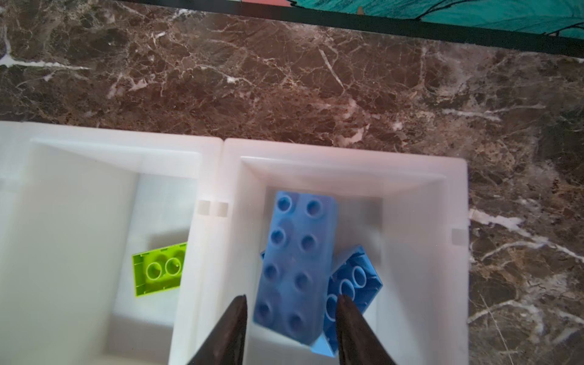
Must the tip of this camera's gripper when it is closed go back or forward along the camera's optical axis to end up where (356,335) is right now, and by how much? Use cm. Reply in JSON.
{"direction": "back", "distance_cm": 2.7}

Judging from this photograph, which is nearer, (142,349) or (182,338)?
(182,338)

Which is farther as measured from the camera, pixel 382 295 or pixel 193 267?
pixel 382 295

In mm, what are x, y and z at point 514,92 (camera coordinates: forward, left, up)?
(178, -195, 79)

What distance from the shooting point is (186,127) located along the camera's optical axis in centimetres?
19.7

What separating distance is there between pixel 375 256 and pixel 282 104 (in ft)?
0.487

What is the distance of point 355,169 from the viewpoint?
10.2cm

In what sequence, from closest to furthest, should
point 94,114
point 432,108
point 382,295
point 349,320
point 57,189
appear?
point 349,320, point 57,189, point 382,295, point 432,108, point 94,114

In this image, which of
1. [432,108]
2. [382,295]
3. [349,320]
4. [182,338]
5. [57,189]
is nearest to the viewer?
[349,320]

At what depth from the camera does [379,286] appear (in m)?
0.143

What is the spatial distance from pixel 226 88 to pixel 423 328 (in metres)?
0.225

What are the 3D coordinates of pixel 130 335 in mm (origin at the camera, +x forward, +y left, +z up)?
(169, 132, -114)

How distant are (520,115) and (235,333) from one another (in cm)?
26.3

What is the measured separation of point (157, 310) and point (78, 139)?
134mm

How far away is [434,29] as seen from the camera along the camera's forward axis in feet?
0.689

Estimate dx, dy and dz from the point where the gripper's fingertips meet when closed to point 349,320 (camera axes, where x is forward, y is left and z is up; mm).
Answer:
(-20, -23, 6)

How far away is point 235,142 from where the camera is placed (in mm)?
106

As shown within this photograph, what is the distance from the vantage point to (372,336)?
0.219 ft

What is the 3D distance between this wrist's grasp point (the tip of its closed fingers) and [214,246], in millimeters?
43

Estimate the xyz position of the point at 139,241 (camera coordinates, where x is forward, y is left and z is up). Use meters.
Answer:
(0.180, 0.132, -0.043)

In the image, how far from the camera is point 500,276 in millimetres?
160

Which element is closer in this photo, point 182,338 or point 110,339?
point 182,338

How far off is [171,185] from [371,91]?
0.199 meters

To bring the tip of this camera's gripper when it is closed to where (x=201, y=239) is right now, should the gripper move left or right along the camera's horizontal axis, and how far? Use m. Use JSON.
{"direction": "left", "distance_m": 0.042}

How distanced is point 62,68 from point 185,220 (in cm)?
21.1

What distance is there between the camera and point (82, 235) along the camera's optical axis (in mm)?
140

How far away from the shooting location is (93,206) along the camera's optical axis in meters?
0.146
